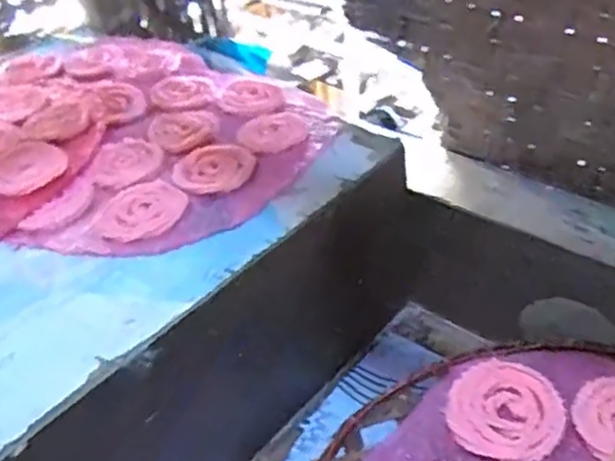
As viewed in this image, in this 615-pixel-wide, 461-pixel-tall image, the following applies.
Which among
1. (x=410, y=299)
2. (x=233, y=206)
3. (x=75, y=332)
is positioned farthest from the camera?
(x=410, y=299)

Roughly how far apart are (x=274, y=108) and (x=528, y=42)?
31.2 centimetres

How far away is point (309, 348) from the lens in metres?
0.768

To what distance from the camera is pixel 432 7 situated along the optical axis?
2.899ft

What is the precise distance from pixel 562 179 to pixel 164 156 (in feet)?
1.606

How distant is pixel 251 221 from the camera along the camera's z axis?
676 millimetres

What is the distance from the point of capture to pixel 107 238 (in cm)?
68.6

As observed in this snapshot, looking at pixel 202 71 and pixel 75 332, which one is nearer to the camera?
pixel 75 332

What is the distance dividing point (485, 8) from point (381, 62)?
332 millimetres

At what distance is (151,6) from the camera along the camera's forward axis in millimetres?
1316

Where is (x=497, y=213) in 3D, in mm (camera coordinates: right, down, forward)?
(242, -21, 857)

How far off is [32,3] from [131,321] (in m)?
0.880

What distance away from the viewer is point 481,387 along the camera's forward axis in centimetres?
51.2

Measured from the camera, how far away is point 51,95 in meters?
0.897

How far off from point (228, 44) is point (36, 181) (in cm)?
55.9

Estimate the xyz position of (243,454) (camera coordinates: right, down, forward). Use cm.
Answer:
(-6.6, 23.7, 73.5)

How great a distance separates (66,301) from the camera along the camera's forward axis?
0.625 m

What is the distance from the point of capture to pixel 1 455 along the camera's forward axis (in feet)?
1.650

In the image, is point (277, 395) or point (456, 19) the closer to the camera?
point (277, 395)

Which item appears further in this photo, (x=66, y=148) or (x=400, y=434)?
(x=66, y=148)

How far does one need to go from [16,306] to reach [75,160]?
0.205 metres

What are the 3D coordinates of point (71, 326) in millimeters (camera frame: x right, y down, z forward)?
(-191, 79, 593)

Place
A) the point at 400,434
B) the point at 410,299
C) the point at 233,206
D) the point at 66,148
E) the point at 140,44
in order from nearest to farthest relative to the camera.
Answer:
the point at 400,434 → the point at 233,206 → the point at 66,148 → the point at 410,299 → the point at 140,44
